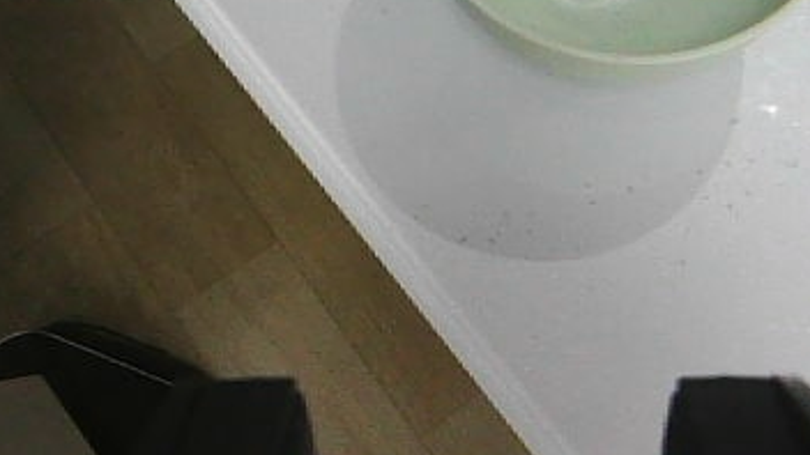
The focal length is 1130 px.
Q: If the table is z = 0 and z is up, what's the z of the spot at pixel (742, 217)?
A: 0.000 meters
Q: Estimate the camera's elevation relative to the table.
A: 0.352 meters
